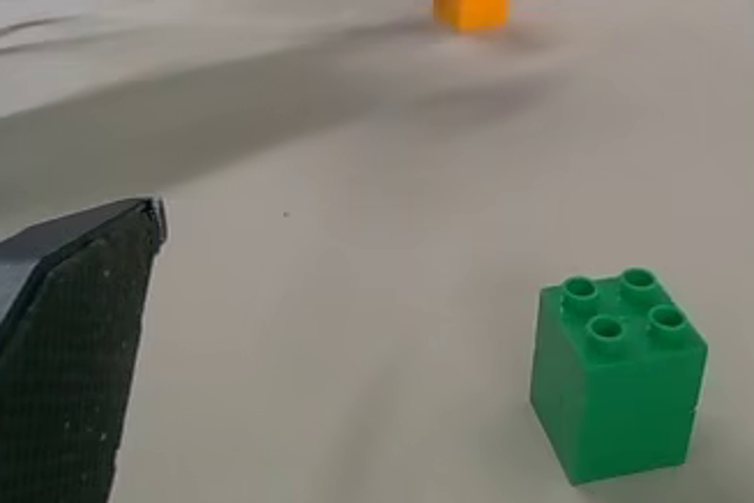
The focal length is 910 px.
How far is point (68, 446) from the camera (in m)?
0.075
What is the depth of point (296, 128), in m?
0.391
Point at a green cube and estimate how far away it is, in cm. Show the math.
Pixel: (619, 374)
Opposite edges: (605, 277), (634, 473)
Span in the image = sqrt((634 - 605)**2 + (473 - 277)**2) = 198 px
Actual span ~ 5.0 cm
Depth = focal length * actual span / span in the image = 910 * 5.0 / 198 = 23.0 cm
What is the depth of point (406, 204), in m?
0.340
